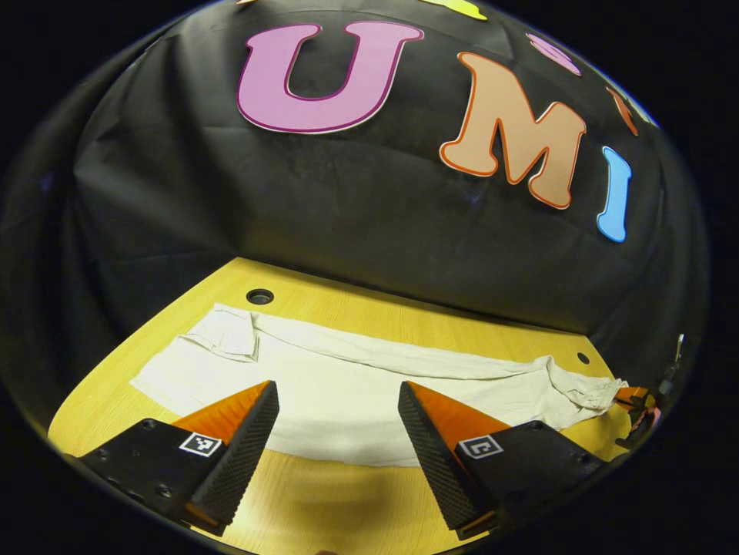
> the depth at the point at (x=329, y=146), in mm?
Somewhere near 334 mm.
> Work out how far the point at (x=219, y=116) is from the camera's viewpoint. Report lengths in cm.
28.8 cm from the camera.
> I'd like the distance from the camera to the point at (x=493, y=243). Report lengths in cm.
Maybe 40.9 cm.
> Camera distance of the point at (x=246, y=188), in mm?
Roughly 389 mm.
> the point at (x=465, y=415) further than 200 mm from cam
no
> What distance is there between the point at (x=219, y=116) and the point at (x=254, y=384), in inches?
The distance is about 20.0 in.
